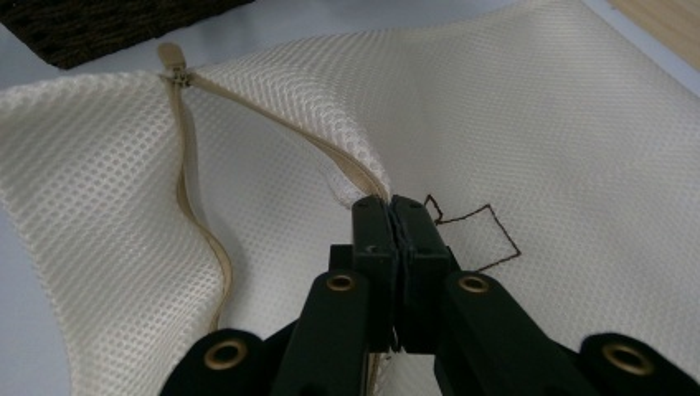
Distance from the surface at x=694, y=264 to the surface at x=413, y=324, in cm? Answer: Roughly 21.3 cm in a straight line.
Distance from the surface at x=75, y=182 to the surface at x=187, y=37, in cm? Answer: Roughly 22.9 cm in a straight line.
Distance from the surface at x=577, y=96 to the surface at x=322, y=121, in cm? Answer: Roughly 21.0 cm in a straight line.
